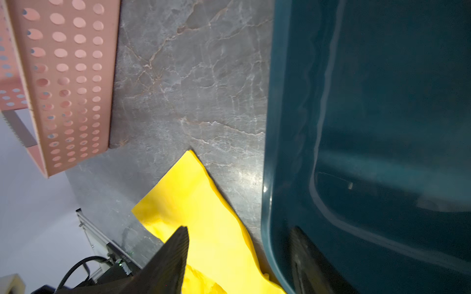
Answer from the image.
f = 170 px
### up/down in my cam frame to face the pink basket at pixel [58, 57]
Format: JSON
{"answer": "up"}

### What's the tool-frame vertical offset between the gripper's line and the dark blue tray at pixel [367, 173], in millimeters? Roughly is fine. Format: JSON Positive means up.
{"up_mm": 21}

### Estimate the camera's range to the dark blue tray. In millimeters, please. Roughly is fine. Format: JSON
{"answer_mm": 109}

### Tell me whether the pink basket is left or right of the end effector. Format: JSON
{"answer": "left"}

